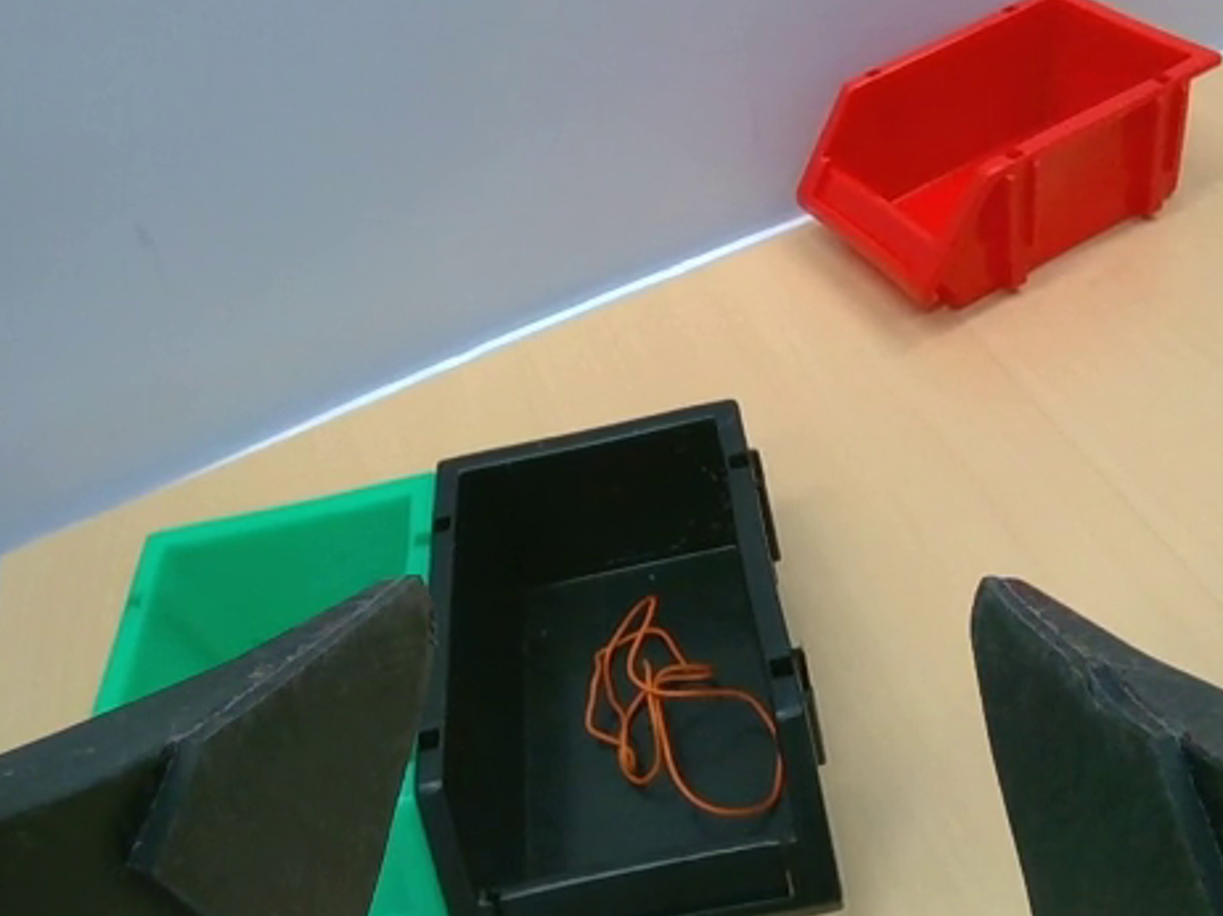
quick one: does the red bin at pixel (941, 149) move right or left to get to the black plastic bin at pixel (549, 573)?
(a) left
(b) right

(a)

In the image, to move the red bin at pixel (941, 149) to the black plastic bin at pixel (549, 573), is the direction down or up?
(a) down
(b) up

(a)

